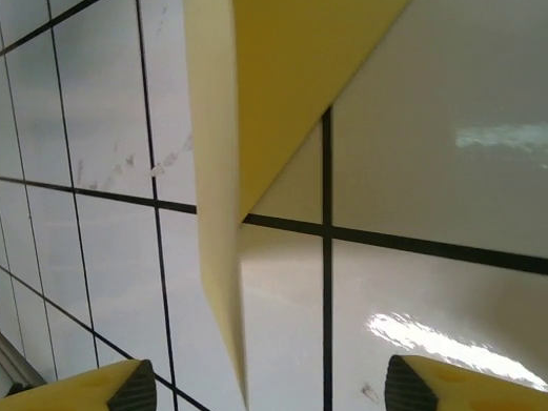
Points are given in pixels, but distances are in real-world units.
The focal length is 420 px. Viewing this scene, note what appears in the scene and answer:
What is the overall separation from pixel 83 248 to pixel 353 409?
0.209 m

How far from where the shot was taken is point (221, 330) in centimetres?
17.5

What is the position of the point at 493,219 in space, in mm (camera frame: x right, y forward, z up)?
(51, 97, -3)

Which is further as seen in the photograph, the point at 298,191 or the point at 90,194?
the point at 90,194

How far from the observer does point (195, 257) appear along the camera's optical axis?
182 mm

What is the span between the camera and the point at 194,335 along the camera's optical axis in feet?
0.634

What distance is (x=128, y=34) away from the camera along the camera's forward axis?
19.2 cm

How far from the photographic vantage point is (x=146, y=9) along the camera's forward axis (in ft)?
0.588

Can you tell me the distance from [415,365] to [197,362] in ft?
0.450

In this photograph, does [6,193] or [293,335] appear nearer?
[293,335]

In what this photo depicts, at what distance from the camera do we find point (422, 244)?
11.0cm

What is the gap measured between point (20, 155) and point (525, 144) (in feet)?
1.164

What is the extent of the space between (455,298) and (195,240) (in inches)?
4.34

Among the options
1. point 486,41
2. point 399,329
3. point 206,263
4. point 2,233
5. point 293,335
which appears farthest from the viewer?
point 2,233

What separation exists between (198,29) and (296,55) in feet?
0.169

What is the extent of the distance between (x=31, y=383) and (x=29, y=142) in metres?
0.278

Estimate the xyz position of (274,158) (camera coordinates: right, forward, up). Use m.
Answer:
(0.000, 0.139, 0.016)

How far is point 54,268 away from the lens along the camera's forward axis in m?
0.318

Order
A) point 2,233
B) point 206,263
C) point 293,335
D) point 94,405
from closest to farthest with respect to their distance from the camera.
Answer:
point 94,405, point 293,335, point 206,263, point 2,233

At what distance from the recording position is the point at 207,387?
19.2cm

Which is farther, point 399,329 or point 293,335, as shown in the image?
point 293,335

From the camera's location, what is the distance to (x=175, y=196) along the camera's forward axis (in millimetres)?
186

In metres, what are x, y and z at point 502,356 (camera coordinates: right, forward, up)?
(0.055, 0.100, -0.037)
